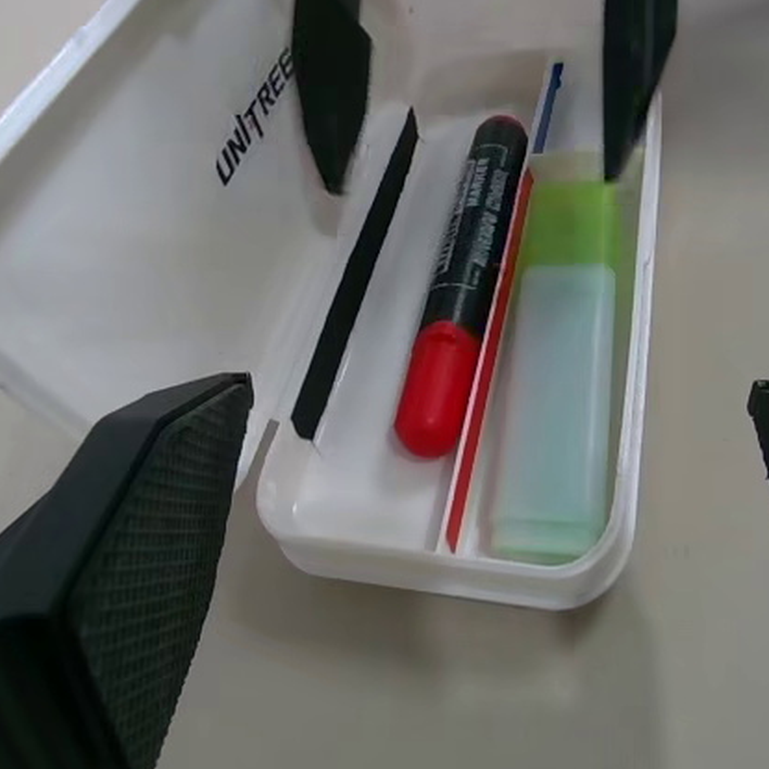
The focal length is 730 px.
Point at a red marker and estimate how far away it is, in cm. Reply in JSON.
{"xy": [445, 352], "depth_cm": 18.7}
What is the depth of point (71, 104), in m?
0.123
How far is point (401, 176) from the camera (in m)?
0.242
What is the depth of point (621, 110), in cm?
16.3
